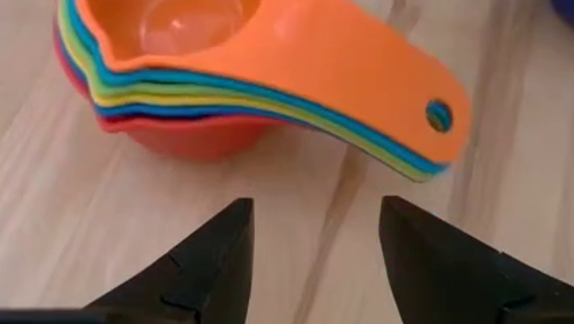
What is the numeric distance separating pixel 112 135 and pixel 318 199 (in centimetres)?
9.1

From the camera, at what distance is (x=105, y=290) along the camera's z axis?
0.17 metres

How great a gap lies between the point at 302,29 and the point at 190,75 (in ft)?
0.11

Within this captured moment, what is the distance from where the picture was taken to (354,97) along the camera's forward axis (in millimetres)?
128

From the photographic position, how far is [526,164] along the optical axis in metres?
0.20

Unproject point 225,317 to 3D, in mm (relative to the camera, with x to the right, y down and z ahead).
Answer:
(-10, 26, 75)

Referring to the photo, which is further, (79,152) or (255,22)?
(79,152)

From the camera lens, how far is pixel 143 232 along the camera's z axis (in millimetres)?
177

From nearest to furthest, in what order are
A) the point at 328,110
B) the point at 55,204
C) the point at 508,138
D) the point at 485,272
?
1. the point at 485,272
2. the point at 328,110
3. the point at 55,204
4. the point at 508,138

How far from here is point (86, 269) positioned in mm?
172

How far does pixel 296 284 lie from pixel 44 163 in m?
0.12

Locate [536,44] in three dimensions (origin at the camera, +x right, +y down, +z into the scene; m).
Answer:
(0.121, -0.057, 0.214)

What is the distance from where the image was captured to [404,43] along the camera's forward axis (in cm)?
13.7

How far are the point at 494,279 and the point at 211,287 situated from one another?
0.04m

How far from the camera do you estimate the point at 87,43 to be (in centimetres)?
12.9

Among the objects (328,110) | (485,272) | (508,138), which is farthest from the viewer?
(508,138)

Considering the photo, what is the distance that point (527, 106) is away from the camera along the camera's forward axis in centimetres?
20.4

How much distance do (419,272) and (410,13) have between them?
164 millimetres

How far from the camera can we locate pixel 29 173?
0.18m

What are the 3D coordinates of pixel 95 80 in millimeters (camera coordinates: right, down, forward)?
(-56, -24, 129)

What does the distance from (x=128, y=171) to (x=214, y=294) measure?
130 mm

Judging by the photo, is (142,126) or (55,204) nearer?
(142,126)

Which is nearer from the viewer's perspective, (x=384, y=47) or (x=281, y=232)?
(x=384, y=47)
